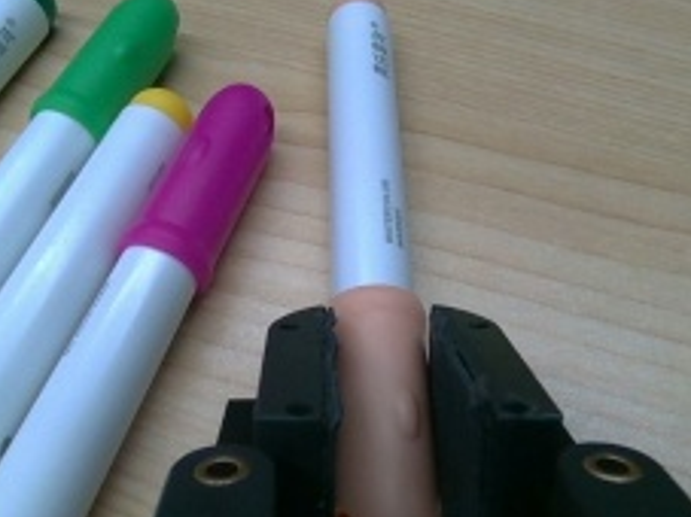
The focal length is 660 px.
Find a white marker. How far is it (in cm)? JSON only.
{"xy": [366, 147], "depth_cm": 12.0}
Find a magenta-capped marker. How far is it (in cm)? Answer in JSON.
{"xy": [205, 180], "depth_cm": 12.8}
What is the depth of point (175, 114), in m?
0.142
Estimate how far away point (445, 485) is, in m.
0.082
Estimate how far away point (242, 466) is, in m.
0.066
